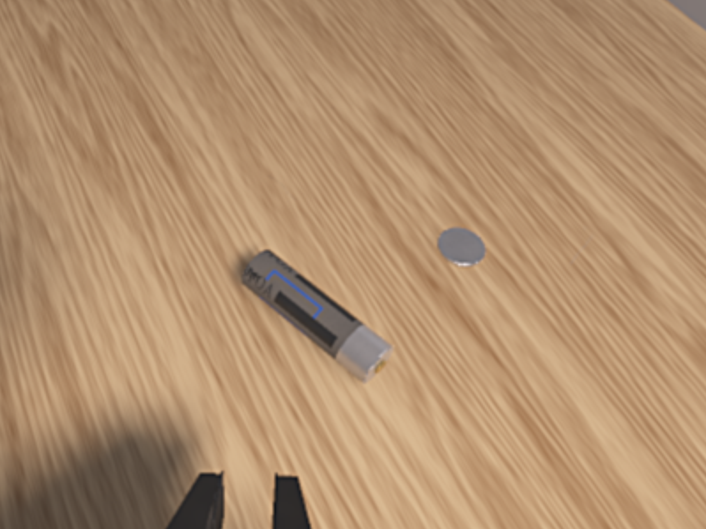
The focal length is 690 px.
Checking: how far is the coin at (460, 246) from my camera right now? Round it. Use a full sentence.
The coin at (460, 246) sits 32 centimetres from the camera.
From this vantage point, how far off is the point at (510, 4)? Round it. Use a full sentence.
Seen from the camera, the point at (510, 4) lies at a depth of 46 centimetres.
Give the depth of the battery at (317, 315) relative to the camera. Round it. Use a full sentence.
The battery at (317, 315) is at a depth of 27 centimetres.
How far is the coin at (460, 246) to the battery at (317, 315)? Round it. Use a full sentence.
The real-world distance between the coin at (460, 246) and the battery at (317, 315) is approximately 9 centimetres.
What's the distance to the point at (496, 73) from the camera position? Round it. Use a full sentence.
The point at (496, 73) sits 41 centimetres from the camera.
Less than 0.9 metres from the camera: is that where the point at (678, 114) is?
Yes.
